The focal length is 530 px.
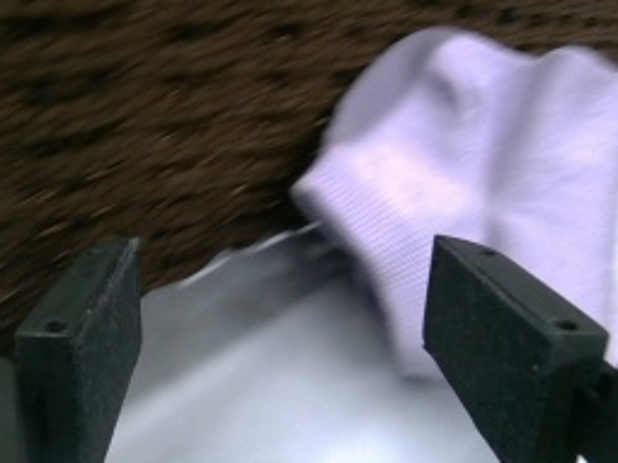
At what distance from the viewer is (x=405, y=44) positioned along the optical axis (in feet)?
0.556

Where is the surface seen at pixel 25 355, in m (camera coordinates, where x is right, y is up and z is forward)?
(-0.037, -0.016, 0.063)

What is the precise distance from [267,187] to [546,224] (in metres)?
0.084

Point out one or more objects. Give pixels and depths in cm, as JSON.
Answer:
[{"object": "lilac sock", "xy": [493, 183], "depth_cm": 17.1}, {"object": "brown wicker basket", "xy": [81, 100], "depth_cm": 10.6}]

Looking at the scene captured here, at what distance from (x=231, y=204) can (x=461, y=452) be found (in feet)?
0.327

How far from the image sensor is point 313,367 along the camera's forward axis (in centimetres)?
16.5

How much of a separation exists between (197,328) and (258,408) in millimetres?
32

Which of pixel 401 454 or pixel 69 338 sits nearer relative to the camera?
pixel 69 338

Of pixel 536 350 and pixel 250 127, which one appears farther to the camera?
pixel 250 127

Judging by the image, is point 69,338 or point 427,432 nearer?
point 69,338

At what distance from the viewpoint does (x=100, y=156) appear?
0.118m

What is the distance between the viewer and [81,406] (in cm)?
6.5

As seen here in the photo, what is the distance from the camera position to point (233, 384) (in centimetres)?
15.5

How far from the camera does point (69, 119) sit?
10.6 cm

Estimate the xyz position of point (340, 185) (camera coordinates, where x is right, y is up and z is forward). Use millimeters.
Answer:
(9, 13, 158)

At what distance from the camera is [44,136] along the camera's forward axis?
105 mm

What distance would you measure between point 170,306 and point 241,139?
0.195 ft

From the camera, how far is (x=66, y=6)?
0.093 m
